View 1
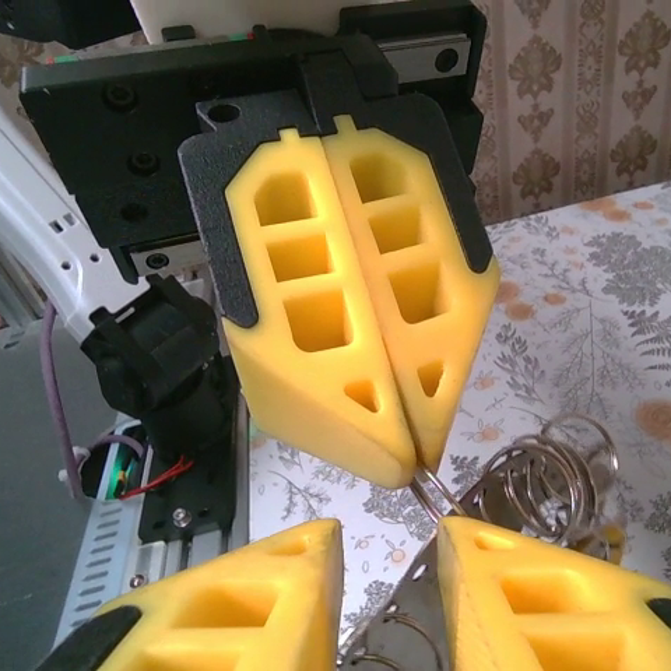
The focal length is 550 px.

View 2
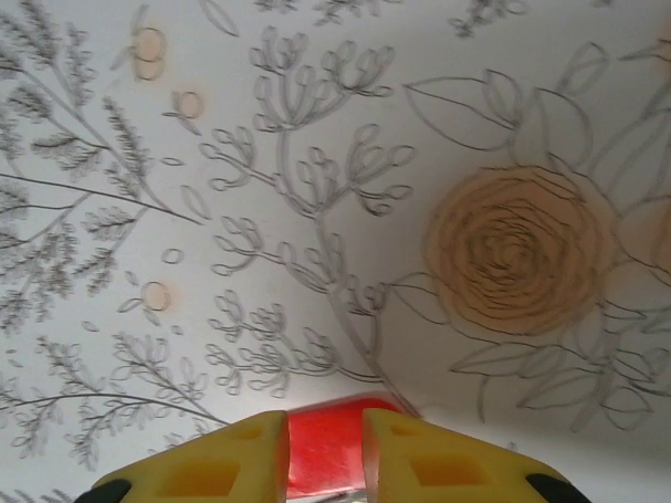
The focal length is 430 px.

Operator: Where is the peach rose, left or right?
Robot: right
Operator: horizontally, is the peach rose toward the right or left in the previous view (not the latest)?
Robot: right
